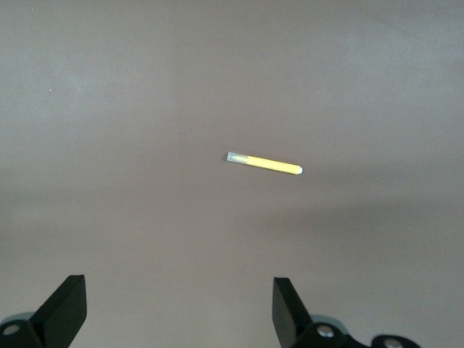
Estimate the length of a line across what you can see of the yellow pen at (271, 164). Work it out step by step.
Real size ≈ 13.7 cm
Opposite edges: (225, 155), (302, 171)
Size in the image = √((302 - 225)² + (171 - 155)²) = 79 px
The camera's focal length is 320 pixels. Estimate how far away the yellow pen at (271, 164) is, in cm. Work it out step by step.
Depth = focal length × real size / size in the image = 320 × 13.7 / 79 = 55.5 cm
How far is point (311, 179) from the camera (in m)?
0.56
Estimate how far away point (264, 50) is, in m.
0.52
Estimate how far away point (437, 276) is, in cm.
58.2
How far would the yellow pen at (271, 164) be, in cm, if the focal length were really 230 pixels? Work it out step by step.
Depth = focal length × real size / size in the image = 230 × 13.7 / 79 = 39.9 cm
